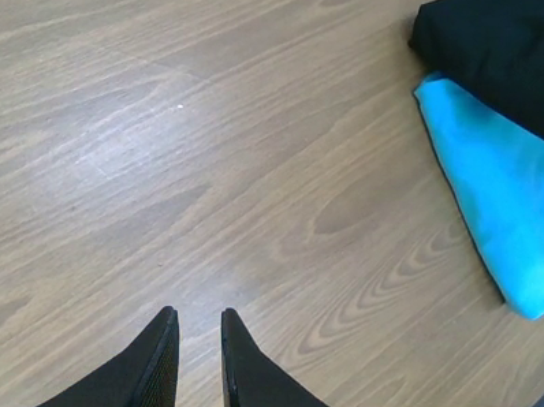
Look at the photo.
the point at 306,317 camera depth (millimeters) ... 385
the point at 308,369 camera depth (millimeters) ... 383
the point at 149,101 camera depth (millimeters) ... 338
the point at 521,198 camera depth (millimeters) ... 459
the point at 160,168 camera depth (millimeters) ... 338
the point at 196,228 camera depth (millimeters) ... 347
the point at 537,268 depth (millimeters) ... 457
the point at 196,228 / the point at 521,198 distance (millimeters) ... 277
